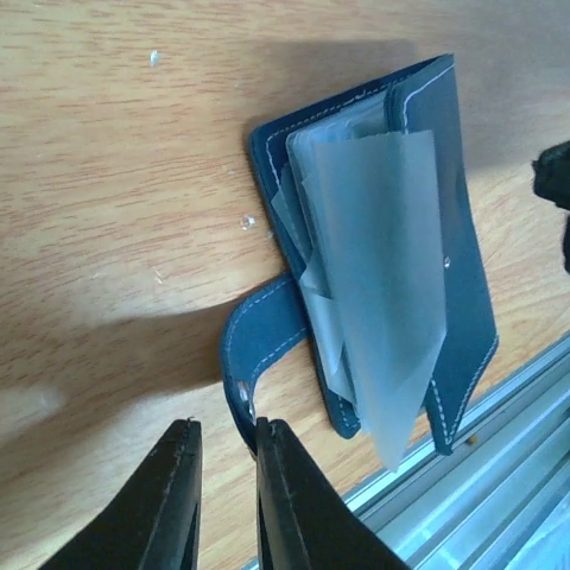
Relative to the gripper's current aim, how far over and up or down is the card holder near (405, 109)? Answer in a sentence. Answer: In the plane perpendicular to the gripper's axis, the tool must move to align with the card holder near (405, 109) by 4.0 cm to the right and 6.1 cm up.
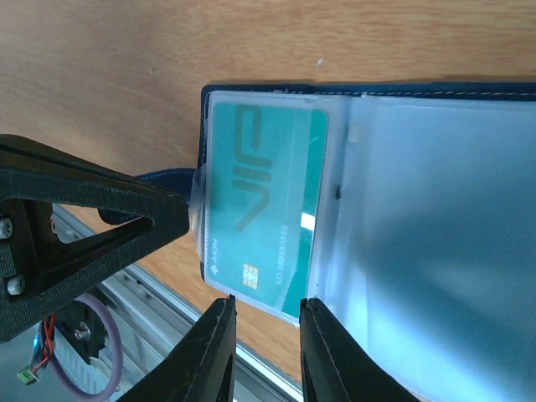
Relative to the gripper's current aim, how far over and up or down is the teal credit card near (265, 158)? Answer in a sentence. Answer: In the plane perpendicular to the gripper's axis, the tool must move to align with the teal credit card near (265, 158) by 0.1 cm to the left and 2.9 cm up.
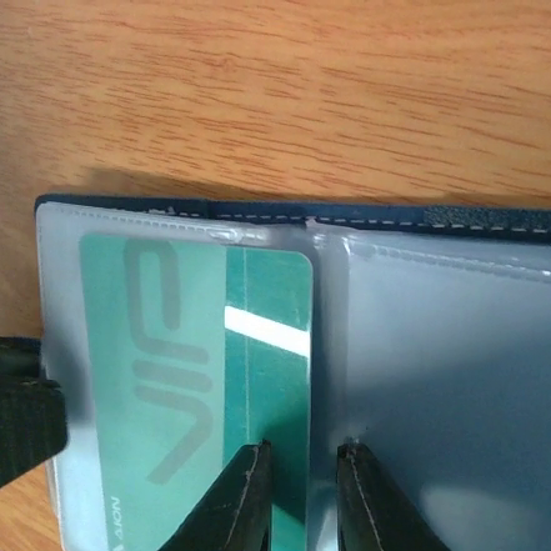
Relative to the gripper's current aim, how far over and up or down is the teal credit card near (198, 327)? Answer in a sentence. Answer: In the plane perpendicular to the gripper's axis, the tool must move to align with the teal credit card near (198, 327) by 2.1 cm to the left and 2.5 cm up.
